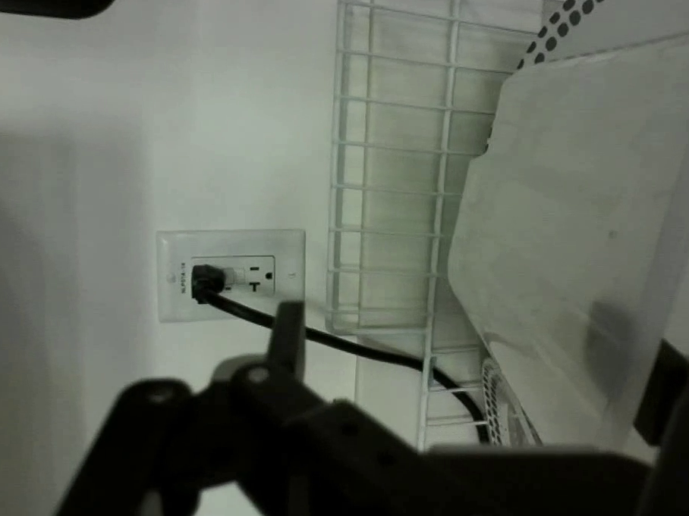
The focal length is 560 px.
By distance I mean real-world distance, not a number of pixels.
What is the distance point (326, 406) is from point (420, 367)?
0.39m

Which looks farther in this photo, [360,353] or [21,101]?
[360,353]

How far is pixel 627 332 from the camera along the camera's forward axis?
0.14m

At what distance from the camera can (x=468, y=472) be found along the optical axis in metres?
0.09

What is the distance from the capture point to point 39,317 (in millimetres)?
400

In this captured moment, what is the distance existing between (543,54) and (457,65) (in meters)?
0.10

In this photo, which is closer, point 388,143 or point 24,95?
point 24,95

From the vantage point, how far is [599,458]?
9.5 centimetres

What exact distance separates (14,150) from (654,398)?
0.41 meters

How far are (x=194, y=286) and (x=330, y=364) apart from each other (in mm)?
135

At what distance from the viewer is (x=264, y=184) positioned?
0.43 meters

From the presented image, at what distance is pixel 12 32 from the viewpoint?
0.37 m

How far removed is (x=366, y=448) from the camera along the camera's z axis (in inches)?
3.44

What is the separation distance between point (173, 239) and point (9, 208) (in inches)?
4.35

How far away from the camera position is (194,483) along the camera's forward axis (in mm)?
112

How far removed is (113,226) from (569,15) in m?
0.33

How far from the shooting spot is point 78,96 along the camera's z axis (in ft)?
1.27

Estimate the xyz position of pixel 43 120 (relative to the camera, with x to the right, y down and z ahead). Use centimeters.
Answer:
(-20.8, -9.5, 38.4)

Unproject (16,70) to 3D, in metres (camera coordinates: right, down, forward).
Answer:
(-0.222, -0.127, 0.376)

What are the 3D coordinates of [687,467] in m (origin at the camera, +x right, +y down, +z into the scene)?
(0.051, 0.031, 0.082)
